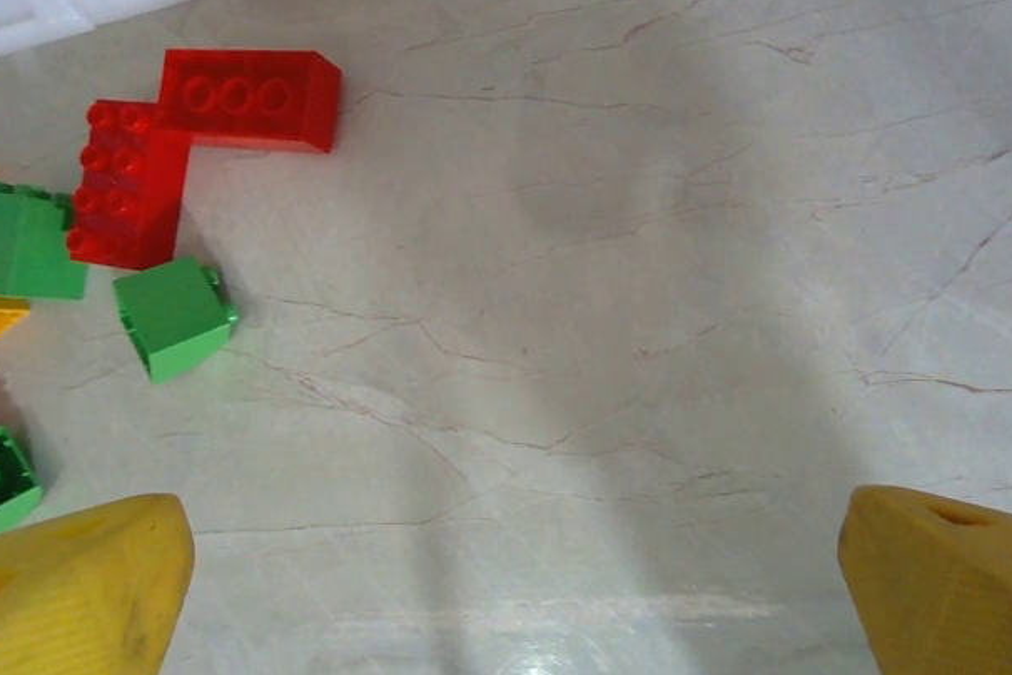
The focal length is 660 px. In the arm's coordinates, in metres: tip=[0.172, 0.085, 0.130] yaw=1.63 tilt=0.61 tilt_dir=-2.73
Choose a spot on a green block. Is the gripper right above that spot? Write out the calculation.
Green block: at (179, 319)
Going straight down, the gripper lands at: (602, 428)
Gap right in the image ≈ -0.145 m
Gap up in the image ≈ 0.038 m
Image right, in the arm's axes = (cos(yaw), sin(yaw)) = (cos(1.63), sin(1.63)) = (-0.059, 0.998)
Image up, in the arm's axes = (-sin(yaw), cos(yaw)) = (-0.998, -0.059)
Move = gap right × image right + gap up × image up = -0.145 × (-0.059, 0.998) + 0.038 × (-0.998, -0.059) = (-0.029, -0.147) m
Goal = tip + move = (0.172, 0.085) + (-0.029, -0.147) = (0.143, -0.062) m
Length of the move = √((-0.029)² + (-0.147)²) = 0.150 m
Lined up (within 0.02 m)? 0.150 ≥ 0.02, so no
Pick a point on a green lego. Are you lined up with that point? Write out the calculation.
Green lego: at (22, 223)
Going straight down, the gripper lands at: (602, 428)
Gap right in the image ≈ -0.209 m
Gap up in the image ≈ 0.074 m
Image right, in the arm's axes = (cos(yaw), sin(yaw)) = (cos(1.63), sin(1.63)) = (-0.059, 0.998)
Image up, in the arm's axes = (-sin(yaw), cos(yaw)) = (-0.998, -0.059)
Move = gap right × image right + gap up × image up = -0.209 × (-0.059, 0.998) + 0.074 × (-0.998, -0.059) = (-0.062, -0.213) m
Goal = tip + move = (0.172, 0.085) + (-0.062, -0.213) = (0.110, -0.128) m
Length of the move = √((-0.062)² + (-0.213)²) = 0.222 m
Lined up (within 0.02 m)? 0.222 ≥ 0.02, so no
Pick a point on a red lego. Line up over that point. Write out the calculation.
Red lego: at (234, 97)
Going straight down, the gripper lands at: (602, 428)
Gap right in the image ≈ -0.126 m
Gap up in the image ≈ 0.117 m
Image right, in the arm's axes = (cos(yaw), sin(yaw)) = (cos(1.63), sin(1.63)) = (-0.059, 0.998)
Image up, in the arm's axes = (-sin(yaw), cos(yaw)) = (-0.998, -0.059)
Move = gap right × image right + gap up × image up = -0.126 × (-0.059, 0.998) + 0.117 × (-0.998, -0.059) = (-0.109, -0.133) m
Goal = tip + move = (0.172, 0.085) + (-0.109, -0.133) = (0.063, -0.048) m
Length of the move = √((-0.109)² + (-0.133)²) = 0.172 m
Lined up before moving (within 0.02 m)? 0.172 ≥ 0.02, so no
